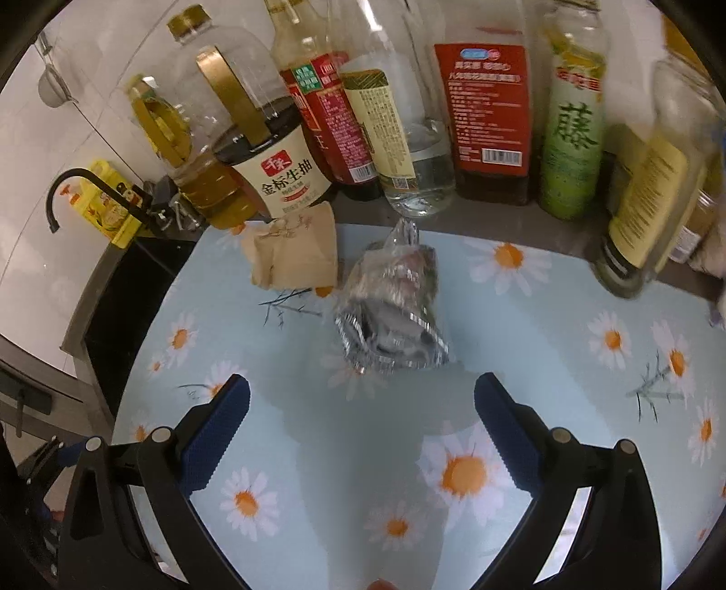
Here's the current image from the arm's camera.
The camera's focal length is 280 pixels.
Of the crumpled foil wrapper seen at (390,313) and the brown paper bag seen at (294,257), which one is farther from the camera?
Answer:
brown paper bag
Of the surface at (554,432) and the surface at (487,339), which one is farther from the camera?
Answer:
surface at (487,339)
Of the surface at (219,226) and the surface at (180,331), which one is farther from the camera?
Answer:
surface at (219,226)
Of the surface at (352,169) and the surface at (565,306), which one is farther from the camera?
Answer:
surface at (352,169)
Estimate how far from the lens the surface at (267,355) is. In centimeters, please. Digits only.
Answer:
21.7
